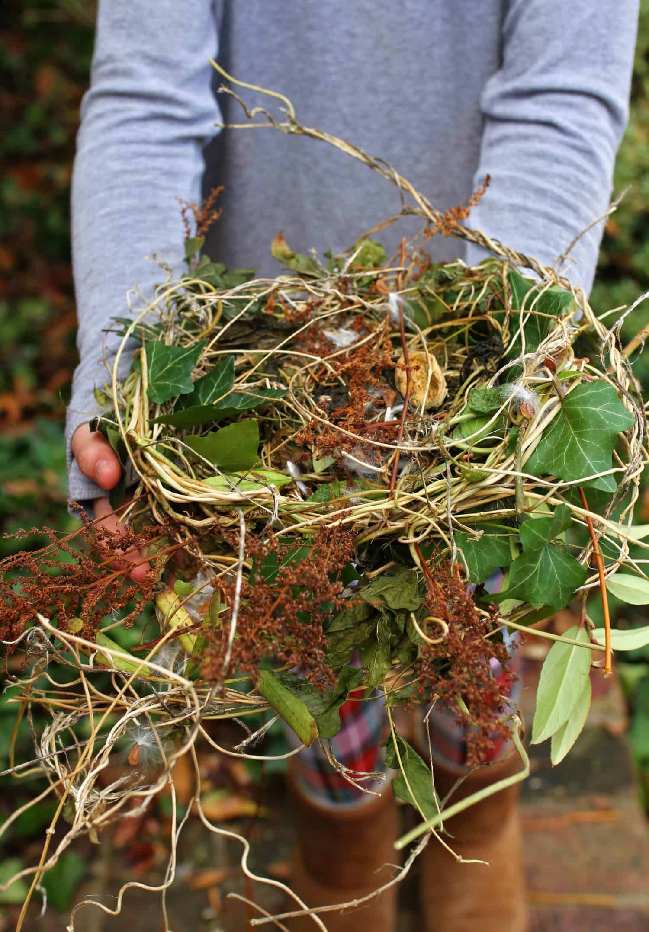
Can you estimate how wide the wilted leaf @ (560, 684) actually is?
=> Around 0.8 inches across.
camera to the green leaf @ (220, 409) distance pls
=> Roughly 18.8 inches from the viewpoint.
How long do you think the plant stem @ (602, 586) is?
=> It's 3.4 inches long.
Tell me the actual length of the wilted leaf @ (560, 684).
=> Best guess, 2.3 inches.
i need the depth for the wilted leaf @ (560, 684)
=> Looks like 17.5 inches.
